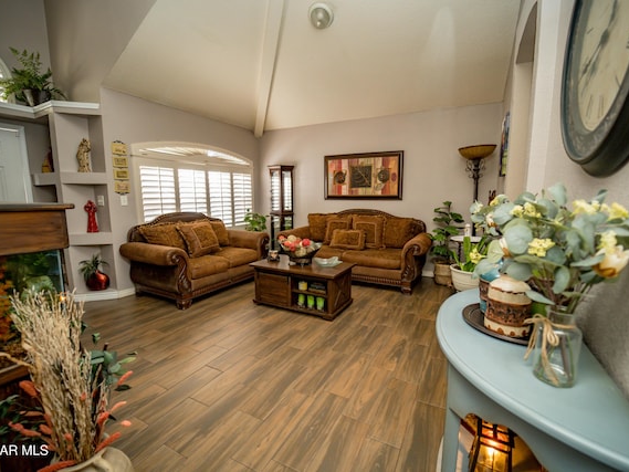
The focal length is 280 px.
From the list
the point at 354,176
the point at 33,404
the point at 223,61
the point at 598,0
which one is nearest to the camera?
the point at 598,0

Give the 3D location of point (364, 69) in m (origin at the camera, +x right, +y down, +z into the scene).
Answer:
(0.67, -2.22, 3.75)

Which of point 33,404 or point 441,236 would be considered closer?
point 33,404

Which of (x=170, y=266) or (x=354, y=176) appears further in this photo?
(x=354, y=176)

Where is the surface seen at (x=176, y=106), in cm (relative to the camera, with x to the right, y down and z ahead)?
(-202, -190, 425)

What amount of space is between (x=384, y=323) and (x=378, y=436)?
1.40 m

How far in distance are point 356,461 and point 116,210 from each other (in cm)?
388

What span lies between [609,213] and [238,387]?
207cm

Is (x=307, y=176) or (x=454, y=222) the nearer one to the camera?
(x=454, y=222)

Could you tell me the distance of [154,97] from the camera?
394 centimetres

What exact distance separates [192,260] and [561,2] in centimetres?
387

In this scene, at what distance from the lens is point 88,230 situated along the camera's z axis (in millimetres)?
3696

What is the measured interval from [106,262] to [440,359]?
408 cm

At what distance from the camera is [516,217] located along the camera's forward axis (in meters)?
0.70

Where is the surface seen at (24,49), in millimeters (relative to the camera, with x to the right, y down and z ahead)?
(-3605, -2332, 3689)

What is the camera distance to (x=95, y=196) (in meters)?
3.77

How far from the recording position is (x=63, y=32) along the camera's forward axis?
3.64 meters

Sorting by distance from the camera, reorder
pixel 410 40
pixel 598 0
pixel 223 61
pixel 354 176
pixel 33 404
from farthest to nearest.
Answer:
1. pixel 354 176
2. pixel 223 61
3. pixel 410 40
4. pixel 33 404
5. pixel 598 0

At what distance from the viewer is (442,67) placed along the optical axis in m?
3.52

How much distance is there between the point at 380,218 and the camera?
451 centimetres

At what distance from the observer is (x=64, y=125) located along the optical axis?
11.6 feet

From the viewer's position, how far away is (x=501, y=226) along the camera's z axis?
776 mm

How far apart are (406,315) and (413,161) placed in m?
2.54
